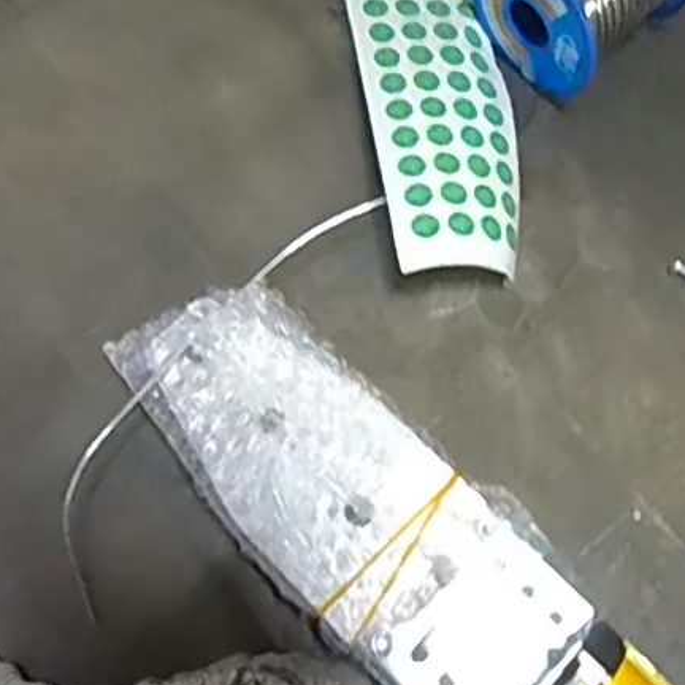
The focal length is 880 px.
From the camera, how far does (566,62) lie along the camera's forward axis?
1.068 feet

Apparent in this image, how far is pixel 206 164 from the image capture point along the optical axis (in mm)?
348

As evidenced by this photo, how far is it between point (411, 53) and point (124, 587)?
0.221m

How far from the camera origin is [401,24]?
1.131ft

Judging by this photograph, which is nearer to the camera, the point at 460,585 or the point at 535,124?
the point at 460,585

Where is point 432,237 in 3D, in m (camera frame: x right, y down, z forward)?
(0.031, -0.037, 0.304)

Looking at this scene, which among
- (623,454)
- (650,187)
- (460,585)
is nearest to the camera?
(460,585)

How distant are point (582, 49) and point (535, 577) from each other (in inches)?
7.41

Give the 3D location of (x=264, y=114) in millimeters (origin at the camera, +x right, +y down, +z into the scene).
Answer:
(-30, -90, 352)

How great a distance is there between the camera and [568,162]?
0.344 metres

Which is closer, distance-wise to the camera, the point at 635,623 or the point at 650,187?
the point at 635,623

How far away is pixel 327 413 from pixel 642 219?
151 millimetres

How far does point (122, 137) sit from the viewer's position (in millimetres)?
356

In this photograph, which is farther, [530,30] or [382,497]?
[530,30]

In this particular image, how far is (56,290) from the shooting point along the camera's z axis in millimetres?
341

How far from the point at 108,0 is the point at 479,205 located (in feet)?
0.613

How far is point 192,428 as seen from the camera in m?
0.288

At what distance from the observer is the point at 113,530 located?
0.311 metres

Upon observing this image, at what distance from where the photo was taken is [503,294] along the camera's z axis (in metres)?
0.330

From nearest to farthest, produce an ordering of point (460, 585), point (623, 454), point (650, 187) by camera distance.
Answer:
point (460, 585) < point (623, 454) < point (650, 187)

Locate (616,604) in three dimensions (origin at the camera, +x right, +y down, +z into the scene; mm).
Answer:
(93, 89, 294)

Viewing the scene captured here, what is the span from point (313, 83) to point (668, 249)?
154 millimetres

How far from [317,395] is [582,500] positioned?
10.2 centimetres
